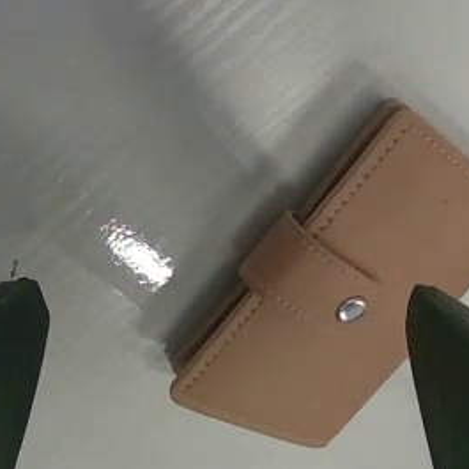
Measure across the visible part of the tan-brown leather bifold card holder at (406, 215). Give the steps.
Physical span ≈ 10.6 cm
Opposite edges: (224, 420), (463, 155)
Span in pixels = sqrt((463 - 224)^2 + (420 - 155)^2) = 357 px
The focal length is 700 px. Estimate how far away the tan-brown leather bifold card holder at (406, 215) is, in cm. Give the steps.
Distance = focal length * physical span / span in pixels = 700 * 10.6 / 357 = 20.8 cm
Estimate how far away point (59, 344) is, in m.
0.202
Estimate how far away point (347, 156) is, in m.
0.194
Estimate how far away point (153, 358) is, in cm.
22.2
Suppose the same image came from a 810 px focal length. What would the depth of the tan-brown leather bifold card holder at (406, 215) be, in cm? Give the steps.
Distance = focal length * physical span / span in pixels = 810 * 10.6 / 357 = 24.1 cm
